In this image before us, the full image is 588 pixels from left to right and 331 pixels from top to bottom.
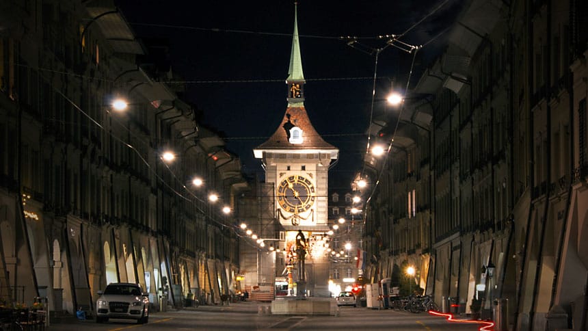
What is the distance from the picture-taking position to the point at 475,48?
184 ft

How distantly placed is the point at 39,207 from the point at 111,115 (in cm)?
1662

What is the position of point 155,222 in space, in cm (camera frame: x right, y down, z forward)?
(-907, 374, 7669)

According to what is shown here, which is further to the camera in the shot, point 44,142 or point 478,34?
point 478,34

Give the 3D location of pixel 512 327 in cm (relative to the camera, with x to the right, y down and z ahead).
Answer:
(696, 515, 3728)

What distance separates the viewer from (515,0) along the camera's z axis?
135 ft

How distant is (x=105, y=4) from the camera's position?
53000 millimetres

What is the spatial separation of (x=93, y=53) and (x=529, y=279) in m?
27.2

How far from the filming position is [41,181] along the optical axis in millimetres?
44469

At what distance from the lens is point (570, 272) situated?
2925 cm

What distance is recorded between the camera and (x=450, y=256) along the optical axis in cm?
6638

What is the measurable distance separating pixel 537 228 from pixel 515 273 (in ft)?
31.3

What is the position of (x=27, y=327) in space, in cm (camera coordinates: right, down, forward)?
(-670, 409, 2947)

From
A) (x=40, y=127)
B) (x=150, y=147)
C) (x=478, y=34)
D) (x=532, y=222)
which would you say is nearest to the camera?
(x=532, y=222)

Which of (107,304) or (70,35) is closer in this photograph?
(107,304)

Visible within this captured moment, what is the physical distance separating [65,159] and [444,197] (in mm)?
28924

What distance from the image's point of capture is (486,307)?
49562mm

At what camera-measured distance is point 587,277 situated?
2884cm

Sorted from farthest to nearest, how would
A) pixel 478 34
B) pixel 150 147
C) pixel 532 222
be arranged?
pixel 150 147 > pixel 478 34 > pixel 532 222

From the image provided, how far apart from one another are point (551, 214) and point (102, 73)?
1208 inches

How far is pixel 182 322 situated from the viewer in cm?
4500

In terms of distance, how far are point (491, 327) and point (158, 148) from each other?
42.2m

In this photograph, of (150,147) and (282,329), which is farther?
(150,147)
